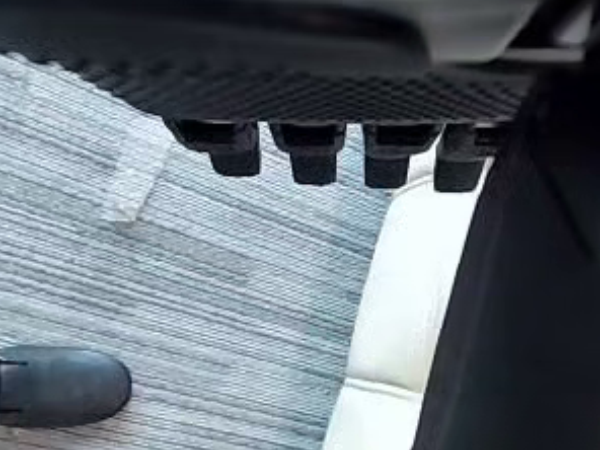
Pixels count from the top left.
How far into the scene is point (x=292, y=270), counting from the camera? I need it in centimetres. roughly 63 centimetres
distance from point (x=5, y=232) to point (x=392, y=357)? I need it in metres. roughly 0.35 metres
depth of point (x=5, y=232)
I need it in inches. roughly 22 inches
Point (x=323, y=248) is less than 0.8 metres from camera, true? yes
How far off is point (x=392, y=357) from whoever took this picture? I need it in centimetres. roughly 49 centimetres
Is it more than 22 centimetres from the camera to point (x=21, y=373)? yes
